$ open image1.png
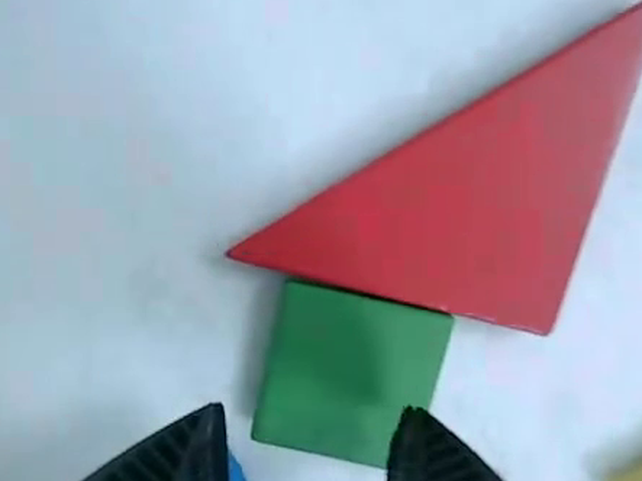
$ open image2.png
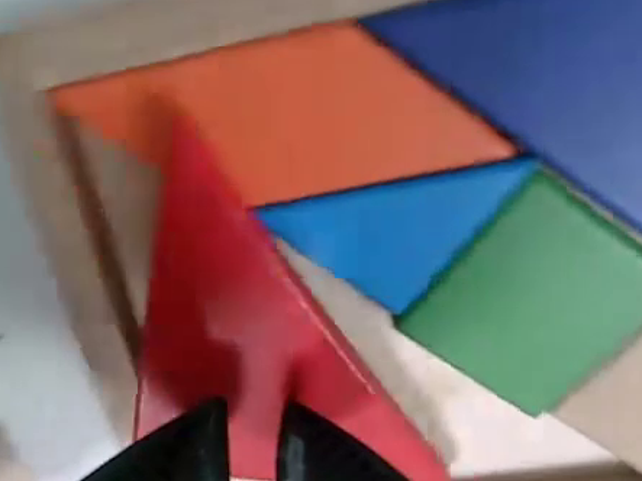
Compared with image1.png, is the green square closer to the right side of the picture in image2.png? Yes
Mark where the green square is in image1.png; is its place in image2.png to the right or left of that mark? Right
